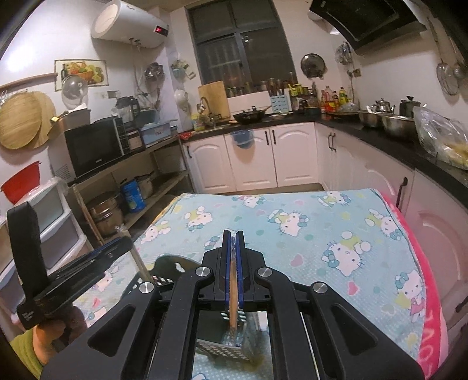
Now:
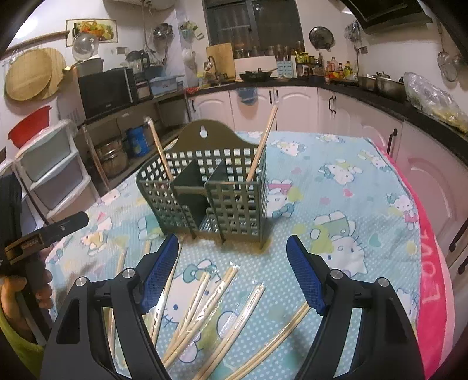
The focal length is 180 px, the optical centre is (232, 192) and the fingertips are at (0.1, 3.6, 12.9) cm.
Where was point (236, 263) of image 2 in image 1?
[228, 378]
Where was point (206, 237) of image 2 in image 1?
[198, 351]
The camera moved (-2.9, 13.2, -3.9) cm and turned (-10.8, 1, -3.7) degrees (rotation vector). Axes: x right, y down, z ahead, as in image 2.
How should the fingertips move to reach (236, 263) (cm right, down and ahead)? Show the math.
Same point in image 1: (228, 378)
Lens distortion: too large to triangulate
Estimated depth ≈ 22.8 cm
Right of the camera ≈ 0.5 cm
Down from the camera ≈ 9.5 cm
Offset = (right, down, depth) − fingertips = (0.5, 9.5, 22.8) − (0.1, 3.6, 12.9) = (0.4, 5.9, 9.9) cm
Between the fingers? no
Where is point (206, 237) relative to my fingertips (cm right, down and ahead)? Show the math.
Same point in image 1: (198, 351)
Lens distortion: too large to triangulate
Estimated depth ≈ 27.3 cm
Right of the camera ≈ -4.1 cm
Down from the camera ≈ 7.1 cm
Offset = (right, down, depth) − fingertips = (-4.1, 7.1, 27.3) − (0.1, 3.6, 12.9) = (-4.2, 3.5, 14.4) cm
Between the fingers? no
